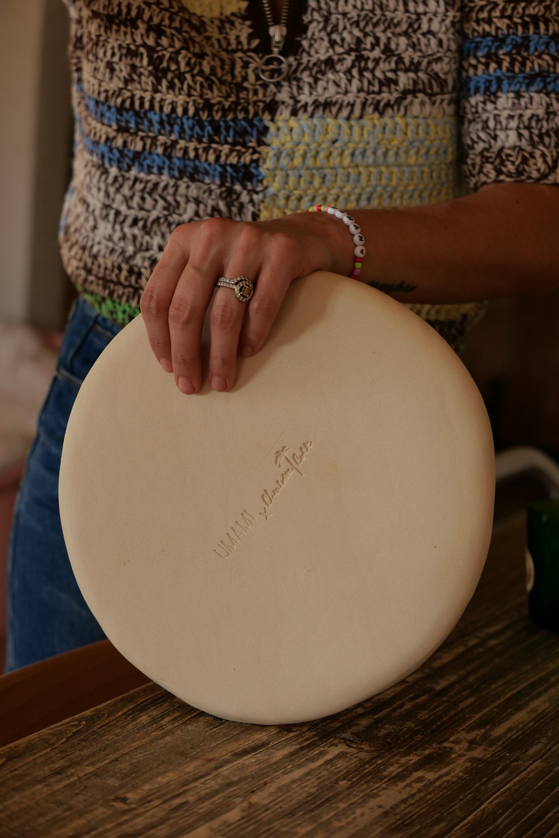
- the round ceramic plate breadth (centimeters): 23.0
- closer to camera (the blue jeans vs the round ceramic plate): round ceramic plate
